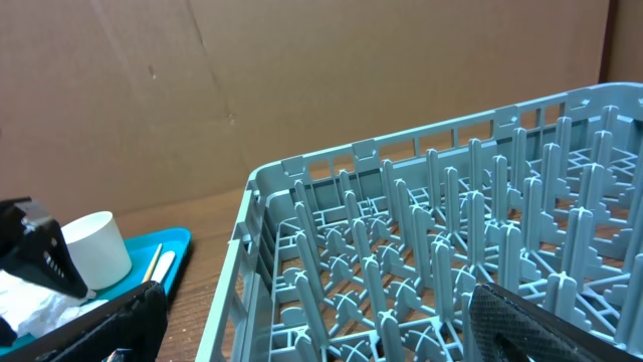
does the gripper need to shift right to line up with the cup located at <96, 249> No.
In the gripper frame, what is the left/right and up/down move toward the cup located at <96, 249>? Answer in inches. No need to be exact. 11 inches left / 7 inches down.
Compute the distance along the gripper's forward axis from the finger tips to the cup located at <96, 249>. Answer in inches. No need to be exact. 10 inches.
